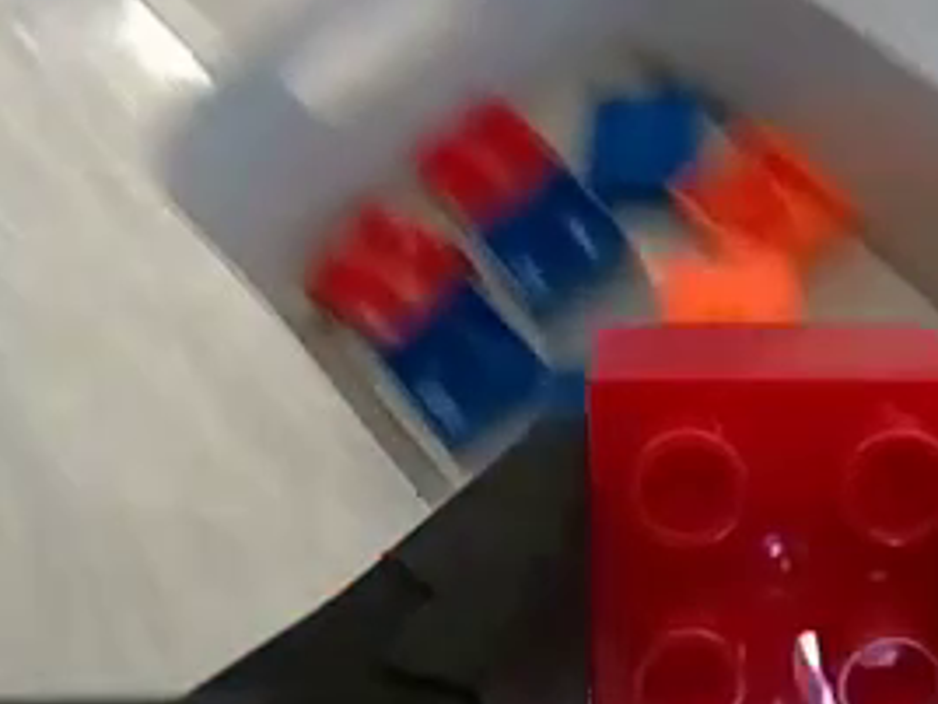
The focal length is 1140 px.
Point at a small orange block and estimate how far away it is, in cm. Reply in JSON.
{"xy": [768, 201], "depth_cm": 29.1}
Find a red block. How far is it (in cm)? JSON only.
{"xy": [785, 439], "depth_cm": 8.7}
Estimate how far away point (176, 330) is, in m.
0.34
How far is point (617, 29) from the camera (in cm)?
32.8
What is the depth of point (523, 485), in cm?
8.9
